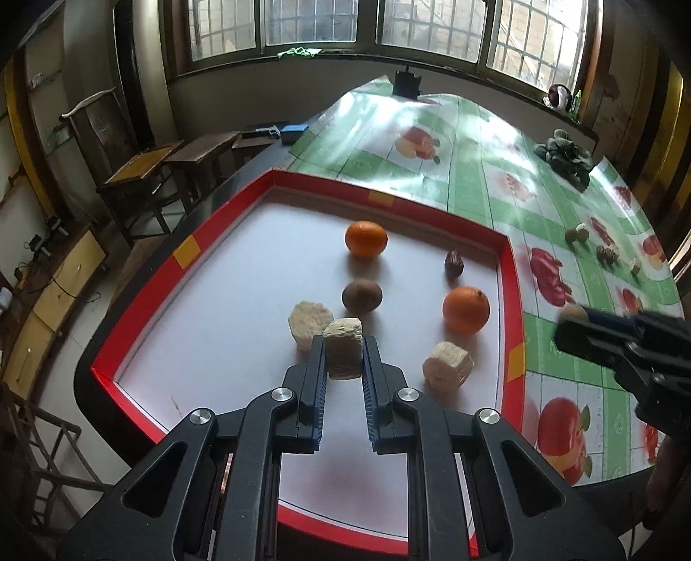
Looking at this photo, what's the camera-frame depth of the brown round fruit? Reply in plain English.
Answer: The brown round fruit lies at roughly 17.3 cm from the camera.
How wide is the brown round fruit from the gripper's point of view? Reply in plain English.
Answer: A gripper closing on the brown round fruit needs an opening of about 2.7 cm.
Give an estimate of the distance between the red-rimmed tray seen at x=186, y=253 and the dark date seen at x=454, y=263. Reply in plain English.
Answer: In the real scene, the red-rimmed tray and the dark date are separated by 22.3 cm, point to point.
